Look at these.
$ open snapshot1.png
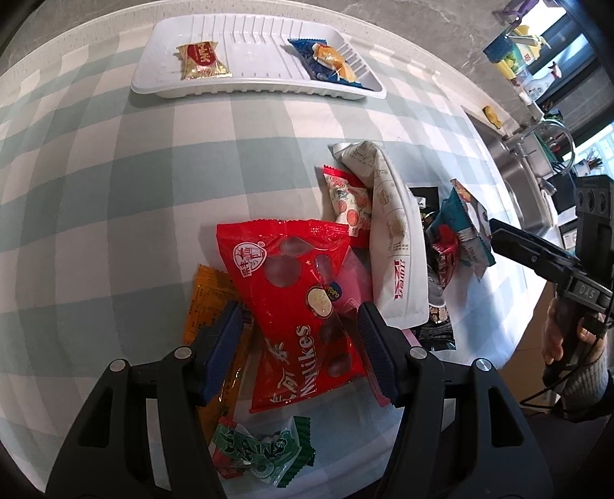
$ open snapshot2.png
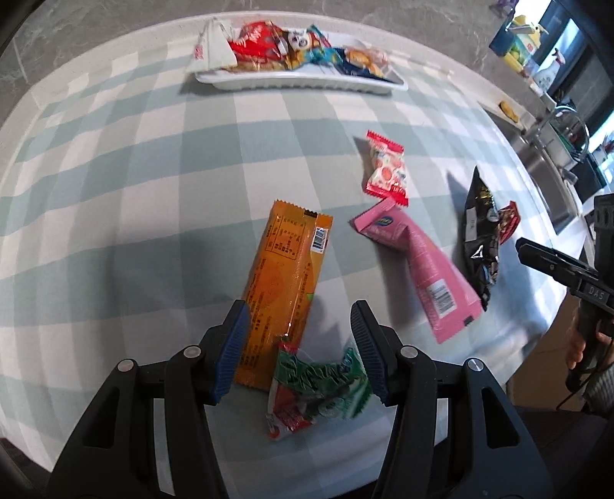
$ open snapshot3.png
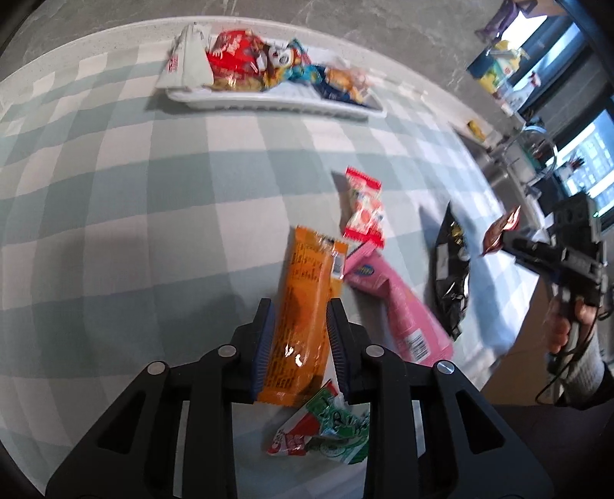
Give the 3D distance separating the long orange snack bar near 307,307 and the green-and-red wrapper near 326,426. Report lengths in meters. 0.080 m
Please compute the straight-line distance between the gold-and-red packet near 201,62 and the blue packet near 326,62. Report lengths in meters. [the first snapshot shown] 0.147 m
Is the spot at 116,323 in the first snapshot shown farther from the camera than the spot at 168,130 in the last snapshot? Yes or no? no
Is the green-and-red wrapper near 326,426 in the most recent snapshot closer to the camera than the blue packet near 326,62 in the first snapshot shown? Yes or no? yes
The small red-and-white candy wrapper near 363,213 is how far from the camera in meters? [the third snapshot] 0.203 m
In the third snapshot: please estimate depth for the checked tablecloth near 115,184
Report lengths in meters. 0.143 m
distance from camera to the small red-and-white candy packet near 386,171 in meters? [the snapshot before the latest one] 0.197 m
